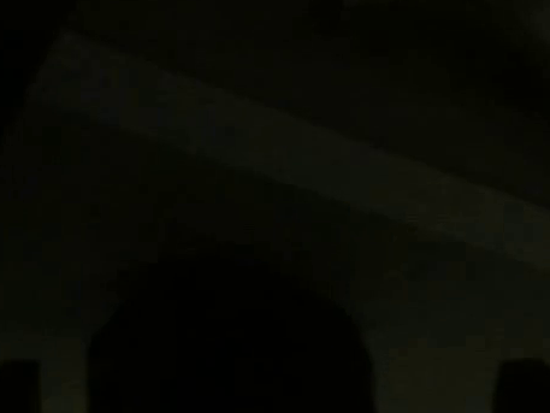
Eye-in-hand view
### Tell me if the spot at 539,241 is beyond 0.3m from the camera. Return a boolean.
False

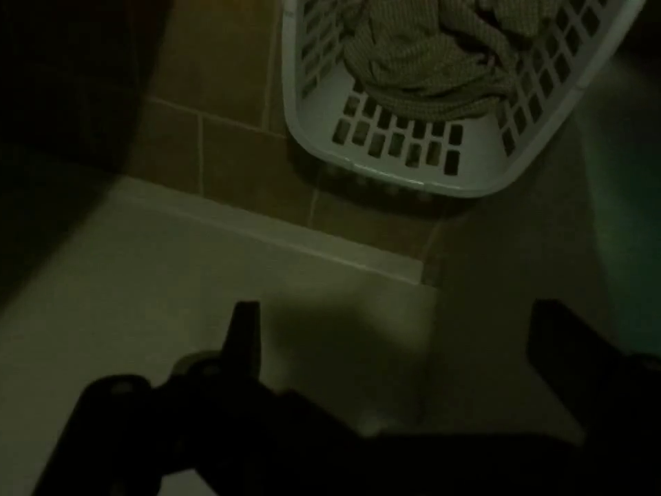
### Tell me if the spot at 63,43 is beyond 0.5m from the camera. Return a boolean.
True

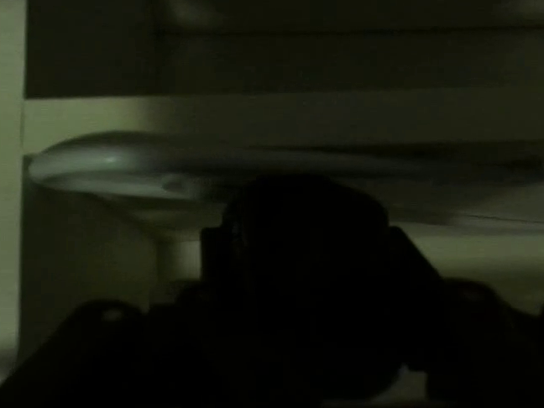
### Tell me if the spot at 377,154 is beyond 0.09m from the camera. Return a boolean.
True

